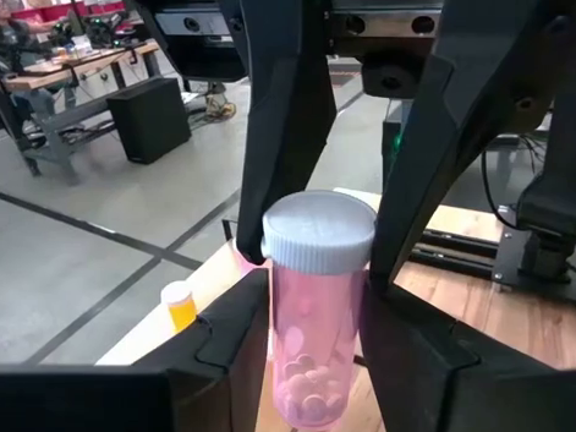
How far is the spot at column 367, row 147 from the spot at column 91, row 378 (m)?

3.073 metres

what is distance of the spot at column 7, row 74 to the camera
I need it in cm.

288.3 centimetres

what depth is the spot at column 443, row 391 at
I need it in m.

0.062 metres

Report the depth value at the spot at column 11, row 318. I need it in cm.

190.2 centimetres

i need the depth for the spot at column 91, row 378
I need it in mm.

34 millimetres

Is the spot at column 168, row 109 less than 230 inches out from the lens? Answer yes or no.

yes

